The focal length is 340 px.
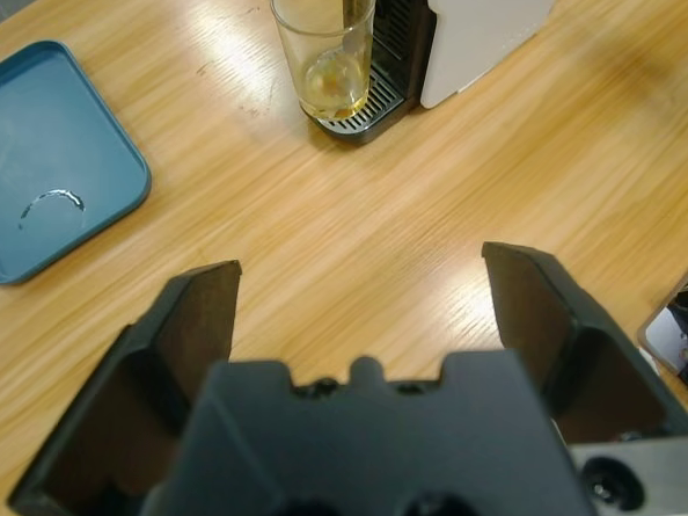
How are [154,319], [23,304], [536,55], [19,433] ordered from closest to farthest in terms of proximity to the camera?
[154,319], [19,433], [23,304], [536,55]

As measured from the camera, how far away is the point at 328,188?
326 millimetres

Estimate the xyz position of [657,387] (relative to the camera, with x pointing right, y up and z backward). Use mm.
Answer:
(57, -23, -57)

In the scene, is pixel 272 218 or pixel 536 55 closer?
pixel 272 218

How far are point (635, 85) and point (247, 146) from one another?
40.5cm

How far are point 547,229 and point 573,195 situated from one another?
0.149 ft

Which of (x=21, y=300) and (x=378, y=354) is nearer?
(x=378, y=354)

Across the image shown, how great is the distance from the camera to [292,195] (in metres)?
0.33

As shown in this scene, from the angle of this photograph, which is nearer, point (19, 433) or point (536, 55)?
point (19, 433)

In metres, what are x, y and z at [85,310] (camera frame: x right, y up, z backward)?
(-0.217, -0.044, -0.295)

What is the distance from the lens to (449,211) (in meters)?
0.31

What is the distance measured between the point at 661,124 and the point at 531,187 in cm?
16.5

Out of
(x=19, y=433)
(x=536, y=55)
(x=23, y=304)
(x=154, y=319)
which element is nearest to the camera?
(x=154, y=319)

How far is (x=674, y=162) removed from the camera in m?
0.32

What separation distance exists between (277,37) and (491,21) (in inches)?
8.48

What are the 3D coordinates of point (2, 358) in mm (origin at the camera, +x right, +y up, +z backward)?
(-281, -83, -284)

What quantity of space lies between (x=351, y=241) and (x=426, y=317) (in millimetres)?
93

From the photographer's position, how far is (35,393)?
274 mm

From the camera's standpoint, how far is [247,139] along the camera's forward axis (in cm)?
34.6

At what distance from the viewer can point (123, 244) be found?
31.4cm

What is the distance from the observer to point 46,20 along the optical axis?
40.8 cm

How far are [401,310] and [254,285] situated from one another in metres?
0.13

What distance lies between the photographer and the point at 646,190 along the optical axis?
1.032 ft
